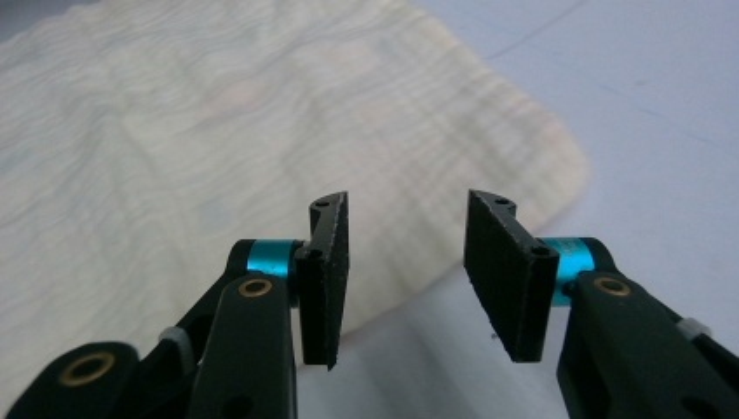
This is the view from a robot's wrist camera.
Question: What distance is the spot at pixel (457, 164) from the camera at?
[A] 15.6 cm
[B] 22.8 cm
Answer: A

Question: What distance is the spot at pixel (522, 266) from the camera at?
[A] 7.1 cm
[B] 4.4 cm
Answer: A

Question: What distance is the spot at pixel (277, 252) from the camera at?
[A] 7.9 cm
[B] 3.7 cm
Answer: A

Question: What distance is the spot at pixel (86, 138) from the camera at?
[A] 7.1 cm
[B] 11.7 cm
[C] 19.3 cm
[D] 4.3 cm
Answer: C

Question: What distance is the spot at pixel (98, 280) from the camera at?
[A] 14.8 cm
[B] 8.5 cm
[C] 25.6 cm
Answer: A

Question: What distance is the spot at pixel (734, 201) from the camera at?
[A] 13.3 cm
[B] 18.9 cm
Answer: A

